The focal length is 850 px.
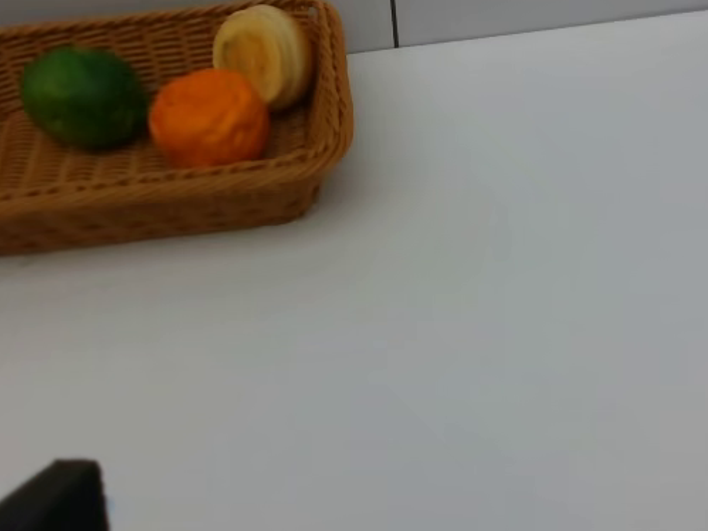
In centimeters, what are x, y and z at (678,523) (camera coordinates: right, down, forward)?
(14.6, 11.6, 38.1)

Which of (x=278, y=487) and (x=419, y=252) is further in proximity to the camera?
(x=419, y=252)

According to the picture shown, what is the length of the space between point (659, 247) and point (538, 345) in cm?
10.7

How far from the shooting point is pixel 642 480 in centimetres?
39.7

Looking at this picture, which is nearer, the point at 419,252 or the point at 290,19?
the point at 419,252

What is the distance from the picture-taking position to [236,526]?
404 mm

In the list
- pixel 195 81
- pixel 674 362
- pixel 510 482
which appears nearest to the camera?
pixel 510 482

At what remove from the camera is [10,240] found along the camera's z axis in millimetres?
530

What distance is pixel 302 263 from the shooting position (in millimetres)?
525

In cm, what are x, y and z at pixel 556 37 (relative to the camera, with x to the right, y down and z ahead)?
(16.1, -18.0, 67.7)

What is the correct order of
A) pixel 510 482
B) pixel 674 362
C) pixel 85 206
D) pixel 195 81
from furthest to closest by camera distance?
pixel 195 81 > pixel 85 206 > pixel 674 362 > pixel 510 482

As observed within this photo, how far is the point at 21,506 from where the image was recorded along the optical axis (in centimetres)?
10.3

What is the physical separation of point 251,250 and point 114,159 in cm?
13.2

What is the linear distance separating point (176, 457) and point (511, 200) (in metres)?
0.261

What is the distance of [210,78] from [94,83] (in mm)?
81

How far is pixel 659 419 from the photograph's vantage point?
420 millimetres

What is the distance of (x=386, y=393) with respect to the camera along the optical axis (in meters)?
0.448

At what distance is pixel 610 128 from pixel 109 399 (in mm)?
371

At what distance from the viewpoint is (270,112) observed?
618 millimetres

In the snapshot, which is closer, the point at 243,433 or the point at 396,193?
the point at 243,433

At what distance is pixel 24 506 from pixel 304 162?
399 millimetres

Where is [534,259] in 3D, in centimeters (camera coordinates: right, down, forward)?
(10.8, -0.4, 50.7)

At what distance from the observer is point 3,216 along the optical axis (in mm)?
486
